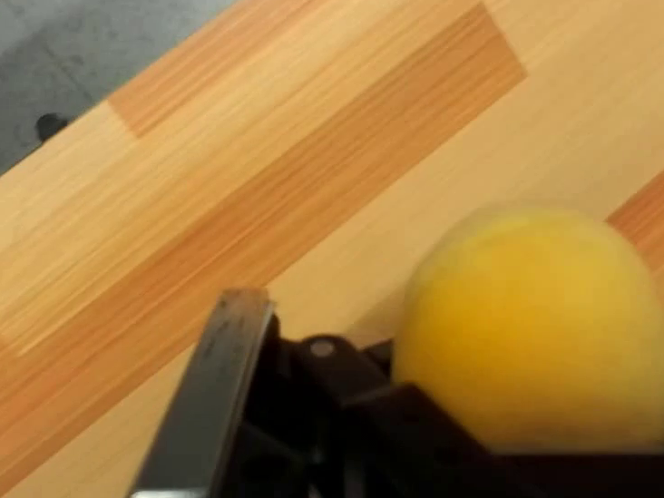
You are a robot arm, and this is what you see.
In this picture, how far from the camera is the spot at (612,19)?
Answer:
About 22 cm.
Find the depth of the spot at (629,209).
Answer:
The depth is 23 cm.
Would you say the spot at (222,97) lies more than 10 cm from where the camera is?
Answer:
Yes
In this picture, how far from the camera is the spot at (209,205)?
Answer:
Looks like 22 cm.
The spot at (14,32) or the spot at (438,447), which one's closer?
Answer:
Going with the spot at (438,447).
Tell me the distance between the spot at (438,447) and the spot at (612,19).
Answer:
They're about 19 cm apart.
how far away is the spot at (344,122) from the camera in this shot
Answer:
The depth is 22 cm.
